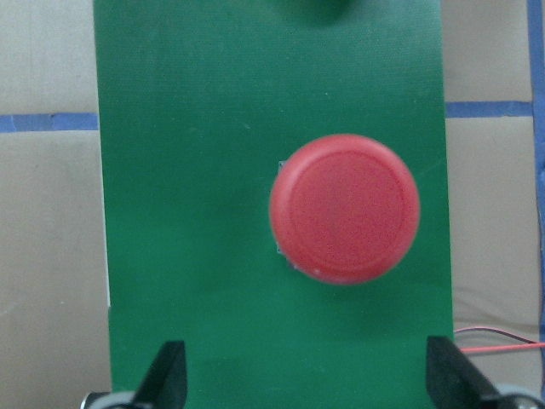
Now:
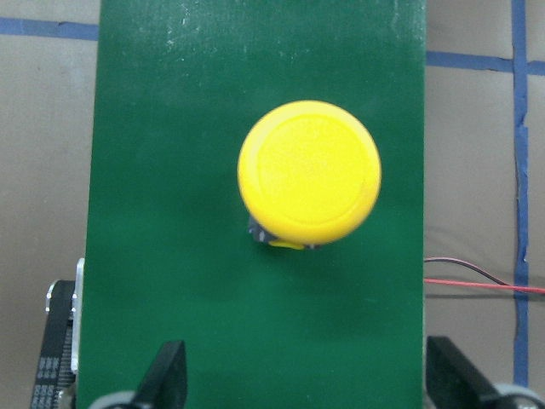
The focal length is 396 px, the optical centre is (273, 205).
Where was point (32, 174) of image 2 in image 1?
[46, 276]
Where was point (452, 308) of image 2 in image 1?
[479, 365]
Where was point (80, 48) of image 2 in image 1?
[77, 139]
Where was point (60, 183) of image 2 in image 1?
[75, 283]
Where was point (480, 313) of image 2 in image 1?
[507, 367]
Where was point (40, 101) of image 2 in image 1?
[43, 201]
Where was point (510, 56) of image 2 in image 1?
[529, 99]
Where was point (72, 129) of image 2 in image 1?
[80, 227]
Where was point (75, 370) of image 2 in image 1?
out of view
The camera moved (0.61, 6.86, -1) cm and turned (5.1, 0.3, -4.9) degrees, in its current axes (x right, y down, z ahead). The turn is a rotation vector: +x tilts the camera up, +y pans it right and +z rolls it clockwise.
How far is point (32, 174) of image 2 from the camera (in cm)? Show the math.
In image 1: (46, 276)
Lens distortion: small
With the camera's turn undone = (46, 276) rotated by (-5.1, -0.3, 4.9) degrees = (32, 293)
Disparity in y = 293 - 174 = 119 px
Pixels from centre = 293 - 205 = 88 px
Depth = (focal length × move down - pixels from centre × move ahead) / disparity = (396 × 6.86 - 88 × (-1)) / 119 = (2716.56 - (-88)) / 119 = 2804.56 / 119 = 23.6 cm
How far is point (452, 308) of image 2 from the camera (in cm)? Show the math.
In image 1: (479, 365)
Lens distortion: small
With the camera's turn undone = (479, 365) rotated by (-5.1, -0.3, 4.9) degrees = (469, 425)
Disparity in y = 425 - 308 = 117 px
Pixels from centre = 425 - 205 = 220 px
Depth = (focal length × move down - pixels from centre × move ahead) / disparity = (396 × 6.86 - 220 × (-1)) / 117 = (2716.56 - (-220)) / 117 = 2936.56 / 117 = 25.1 cm
